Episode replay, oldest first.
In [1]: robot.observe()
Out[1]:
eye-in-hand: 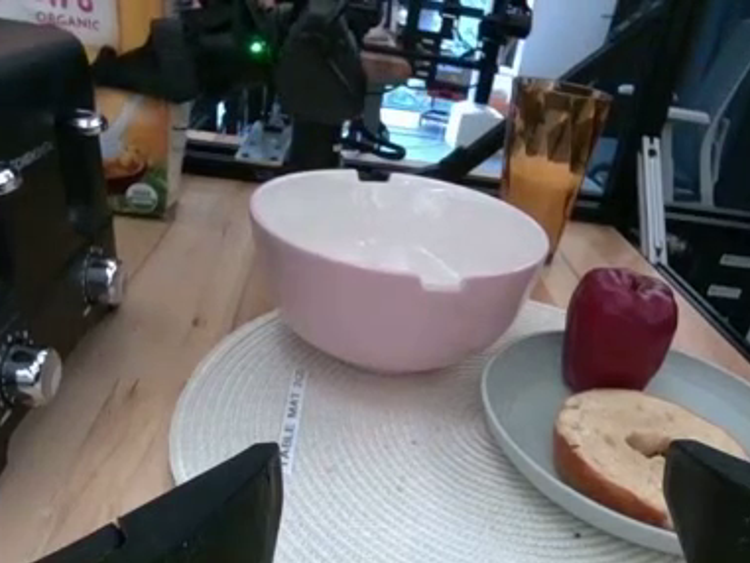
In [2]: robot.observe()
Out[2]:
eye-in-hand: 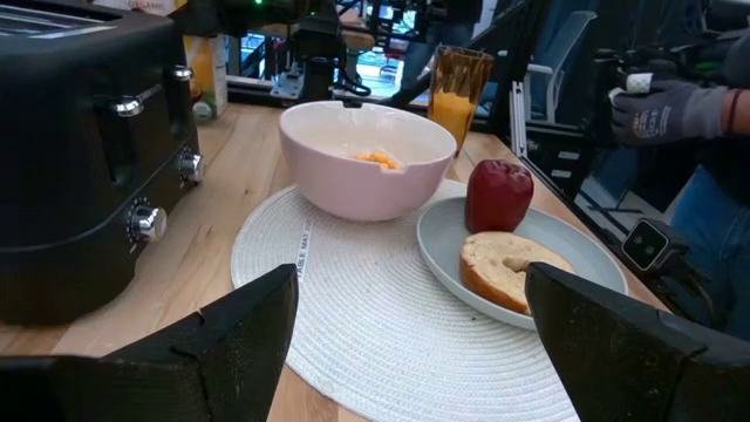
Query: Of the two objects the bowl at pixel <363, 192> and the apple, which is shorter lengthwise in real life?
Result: The apple.
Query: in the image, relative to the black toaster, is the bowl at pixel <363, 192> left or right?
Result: Right.
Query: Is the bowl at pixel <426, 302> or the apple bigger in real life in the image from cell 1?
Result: The bowl.
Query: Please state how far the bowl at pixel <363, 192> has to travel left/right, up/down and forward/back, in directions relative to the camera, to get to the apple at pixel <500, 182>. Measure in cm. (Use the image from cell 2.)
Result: Right: 13.2 centimeters; up: 1.2 centimeters; forward: 2.8 centimeters.
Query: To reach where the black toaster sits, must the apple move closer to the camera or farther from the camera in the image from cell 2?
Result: Closer.
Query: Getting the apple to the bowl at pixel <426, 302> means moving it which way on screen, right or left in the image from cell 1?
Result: Left.
